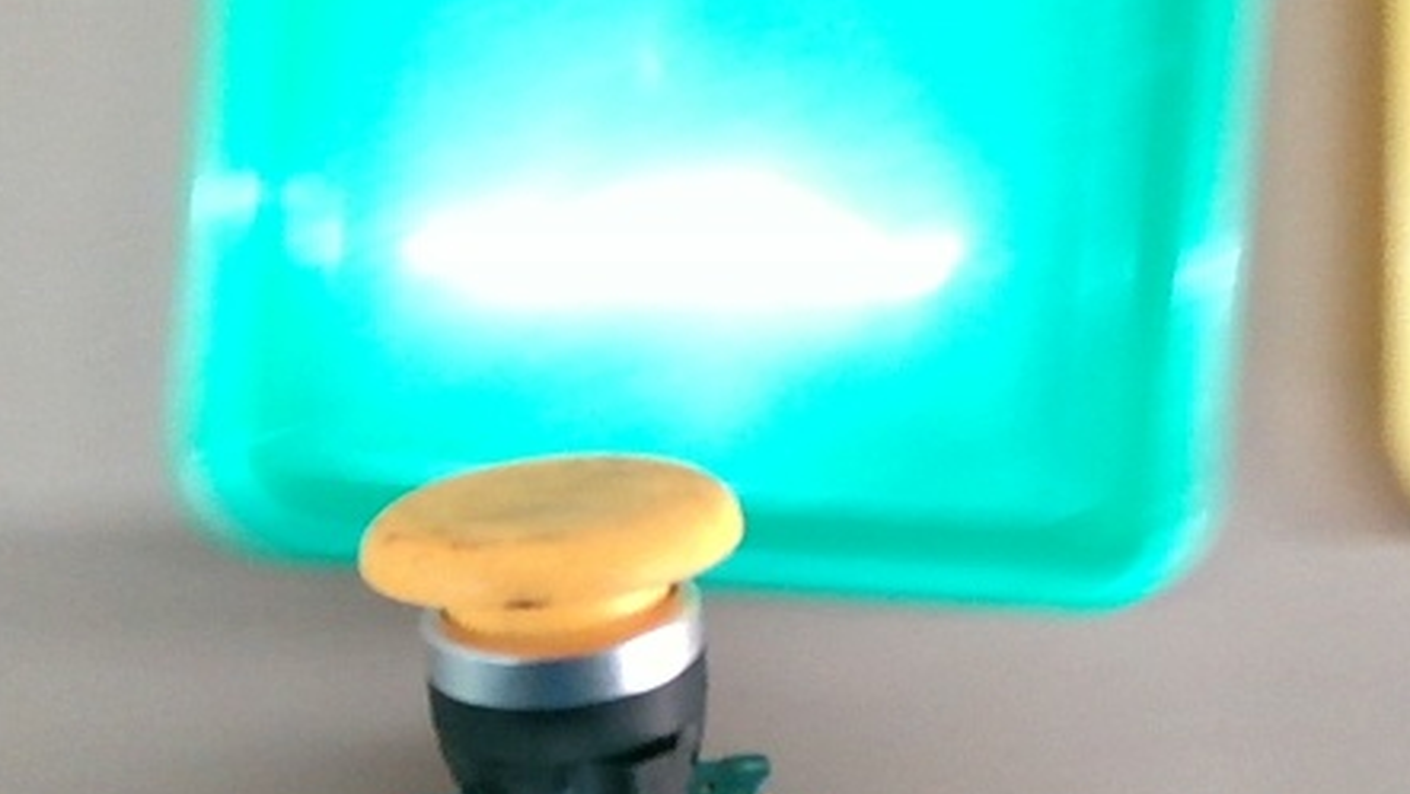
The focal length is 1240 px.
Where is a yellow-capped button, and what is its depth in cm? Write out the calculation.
Position in the image: (543, 556)
Endpoints: (362, 556), (725, 556)
Apparent span = 725 - 362 = 363 px
Physical span ≈ 4.0 cm
Depth = focal length · physical span / apparent span = 1240 · 4.0 / 363 = 13.7 cm
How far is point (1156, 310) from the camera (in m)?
0.324
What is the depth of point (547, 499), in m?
0.141
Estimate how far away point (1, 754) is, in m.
0.309
